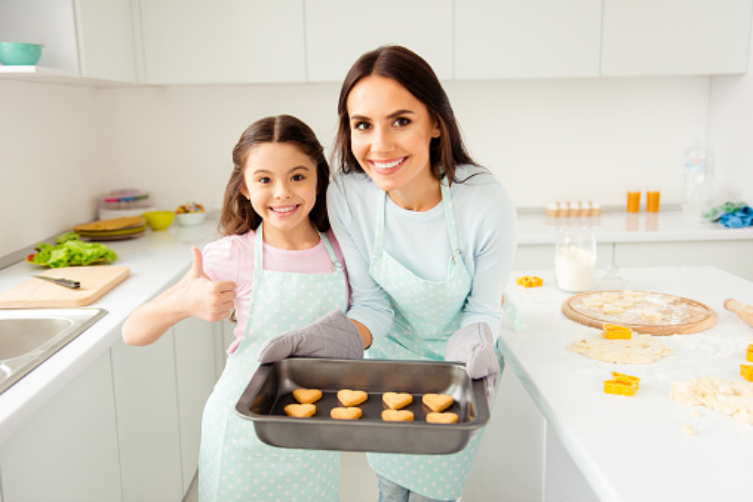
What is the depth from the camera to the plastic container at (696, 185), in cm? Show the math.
Edges: (698, 143), (696, 219)
True size across the line of sight ≈ 35.1 cm
Apparent size = √((698 - 696)² + (219 - 143)²) = 76 px
Focal length ≈ 700 px
Distance = focal length × true size / apparent size = 700 × 35.1 / 76 = 323.3 cm
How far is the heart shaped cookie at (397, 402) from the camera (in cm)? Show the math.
Edges: (382, 399), (412, 401)
True size across the line of sight ≈ 5.2 cm
Apparent size = √((412 - 382)² + (401 - 399)²) = 30 px
Distance = focal length × true size / apparent size = 700 × 5.2 / 30 = 121.3 cm
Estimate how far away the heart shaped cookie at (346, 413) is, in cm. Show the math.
Edges: (330, 413), (362, 413)
True size across the line of sight ≈ 5.3 cm
Apparent size = 362 - 330 = 32 px
Distance = focal length × true size / apparent size = 700 × 5.3 / 32 = 115.9 cm
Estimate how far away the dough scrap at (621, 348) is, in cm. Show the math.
Edges: (568, 350), (673, 350)
True size across the line of sight ≈ 20.8 cm
Apparent size = 673 - 568 = 105 px
Distance = focal length × true size / apparent size = 700 × 20.8 / 105 = 138.7 cm
